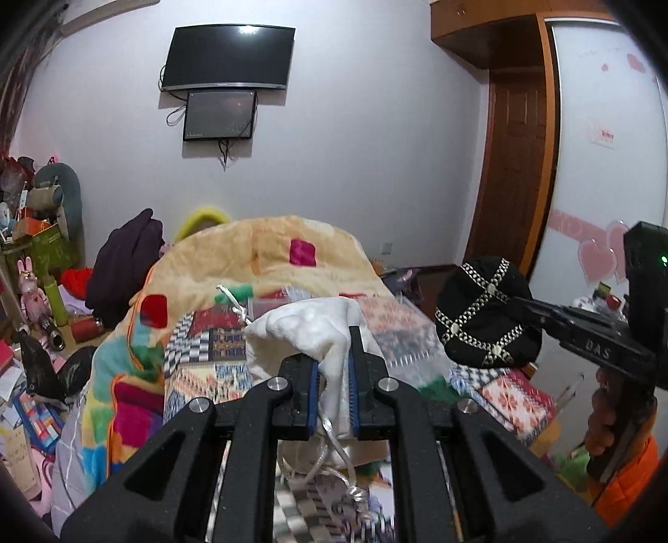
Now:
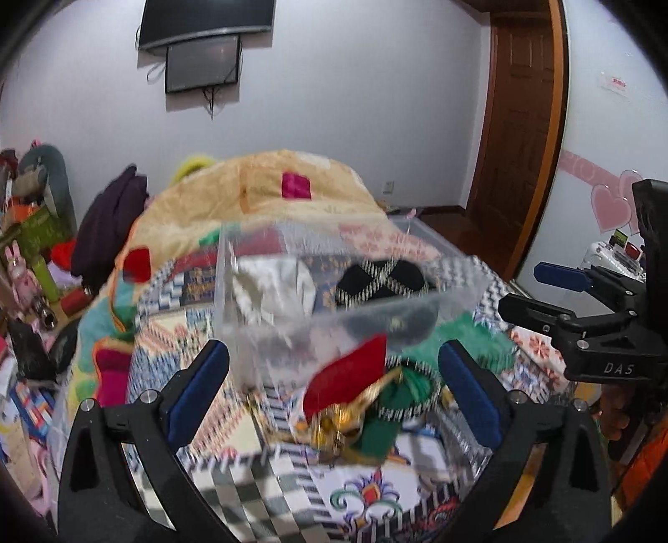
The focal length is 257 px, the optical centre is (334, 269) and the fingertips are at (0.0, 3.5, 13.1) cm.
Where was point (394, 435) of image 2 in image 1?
[379, 465]
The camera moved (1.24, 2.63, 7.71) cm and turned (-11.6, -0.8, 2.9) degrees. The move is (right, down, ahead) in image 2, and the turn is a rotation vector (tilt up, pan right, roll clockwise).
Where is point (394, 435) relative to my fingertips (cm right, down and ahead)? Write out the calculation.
Match in image 1: (379, 465)
Lens distortion: too large to triangulate
Depth by eye ≈ 14.2 cm
Right of the camera ≈ 4.0 cm
Down from the camera ≈ 11.0 cm
From the fingertips = (right, down, depth) − fingertips = (4.0, 11.0, 14.2) − (0.0, 3.5, 13.1) = (4.0, 7.5, 1.1) cm
Between the fingers? no
